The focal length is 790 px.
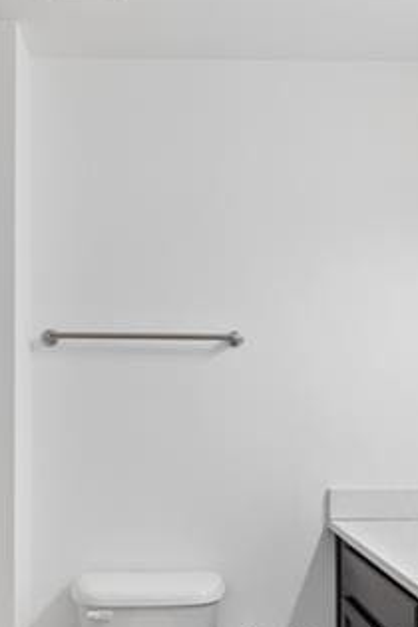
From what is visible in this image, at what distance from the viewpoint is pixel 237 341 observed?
97.7 inches

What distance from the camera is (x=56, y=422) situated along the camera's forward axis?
8.10ft

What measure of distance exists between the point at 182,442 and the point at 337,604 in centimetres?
71

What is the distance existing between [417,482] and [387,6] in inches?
55.9

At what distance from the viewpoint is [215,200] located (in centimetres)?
257

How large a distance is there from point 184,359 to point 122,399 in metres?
0.23

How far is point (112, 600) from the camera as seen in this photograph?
2.19 meters

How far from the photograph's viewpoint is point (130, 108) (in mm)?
2576

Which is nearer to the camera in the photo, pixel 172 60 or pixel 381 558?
pixel 381 558

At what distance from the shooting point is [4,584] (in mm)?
2196

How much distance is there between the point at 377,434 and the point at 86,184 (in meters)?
1.23

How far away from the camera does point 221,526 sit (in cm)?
247

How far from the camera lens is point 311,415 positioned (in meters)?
2.52

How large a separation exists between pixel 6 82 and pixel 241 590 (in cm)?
170

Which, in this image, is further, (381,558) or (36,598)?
(36,598)

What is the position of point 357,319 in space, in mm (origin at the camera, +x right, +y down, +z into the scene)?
(474, 27, 2561)

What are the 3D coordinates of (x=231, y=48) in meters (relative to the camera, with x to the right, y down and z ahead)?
(0.07, -0.81, 2.53)

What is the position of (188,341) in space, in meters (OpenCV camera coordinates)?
(-0.07, 0.10, 2.50)

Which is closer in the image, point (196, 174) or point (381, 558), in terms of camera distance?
point (381, 558)

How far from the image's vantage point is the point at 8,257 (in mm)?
2274

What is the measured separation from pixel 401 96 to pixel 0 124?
1.27 metres
